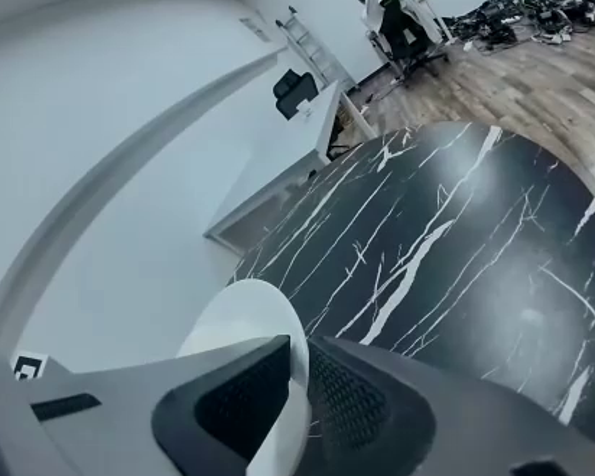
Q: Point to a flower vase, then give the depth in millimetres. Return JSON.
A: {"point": null, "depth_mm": null}
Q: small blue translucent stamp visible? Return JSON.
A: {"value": false}
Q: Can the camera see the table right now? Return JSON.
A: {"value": true}
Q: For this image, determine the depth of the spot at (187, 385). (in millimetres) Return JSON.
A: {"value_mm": 61}
